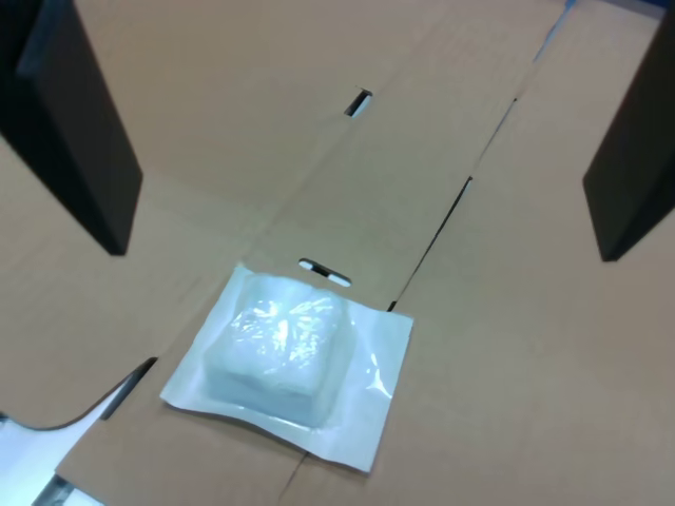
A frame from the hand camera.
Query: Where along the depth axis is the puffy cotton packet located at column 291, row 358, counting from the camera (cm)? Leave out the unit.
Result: 25.0
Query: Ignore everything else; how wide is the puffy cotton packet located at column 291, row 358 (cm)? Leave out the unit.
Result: 5.9
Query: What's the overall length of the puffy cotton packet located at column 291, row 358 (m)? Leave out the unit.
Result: 0.087
